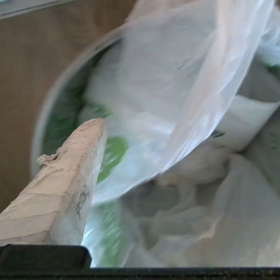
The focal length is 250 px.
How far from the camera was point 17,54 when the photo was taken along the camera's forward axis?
0.43 m

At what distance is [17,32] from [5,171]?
0.25 m

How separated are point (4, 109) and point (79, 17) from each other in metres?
0.20

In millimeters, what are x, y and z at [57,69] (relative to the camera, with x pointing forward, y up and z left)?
(434, 116, 132)

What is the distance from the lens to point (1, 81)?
444 millimetres

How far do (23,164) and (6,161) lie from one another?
2.8 centimetres

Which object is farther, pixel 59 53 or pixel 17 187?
pixel 17 187

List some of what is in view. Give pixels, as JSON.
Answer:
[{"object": "trash bag", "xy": [178, 78]}]

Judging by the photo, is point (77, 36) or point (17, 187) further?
point (17, 187)

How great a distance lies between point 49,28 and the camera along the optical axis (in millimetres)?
414

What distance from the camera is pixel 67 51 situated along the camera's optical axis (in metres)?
0.42

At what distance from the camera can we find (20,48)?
1.398ft

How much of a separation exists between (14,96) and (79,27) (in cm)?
15.9

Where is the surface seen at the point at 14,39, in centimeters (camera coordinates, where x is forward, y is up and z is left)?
(42.2, 15.7, 19.3)

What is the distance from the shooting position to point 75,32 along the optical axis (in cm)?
41.3

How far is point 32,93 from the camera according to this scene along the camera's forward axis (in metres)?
0.45

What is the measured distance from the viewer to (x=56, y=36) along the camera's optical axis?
41.7 centimetres
